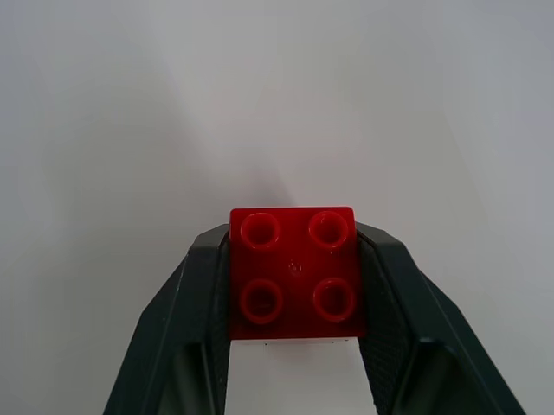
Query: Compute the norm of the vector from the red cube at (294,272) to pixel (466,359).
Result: 3.7 centimetres
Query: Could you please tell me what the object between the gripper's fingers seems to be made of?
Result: It seems to be made of hard plastic.
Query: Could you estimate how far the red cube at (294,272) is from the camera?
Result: 8.0 centimetres
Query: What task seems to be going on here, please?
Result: Gripping a red toy block
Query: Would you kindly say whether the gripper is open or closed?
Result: The gripper appears to be closed around an object, with its fingers held apart by it.
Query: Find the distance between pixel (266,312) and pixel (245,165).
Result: 7.6 centimetres
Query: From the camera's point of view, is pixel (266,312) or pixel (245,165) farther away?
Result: pixel (245,165)
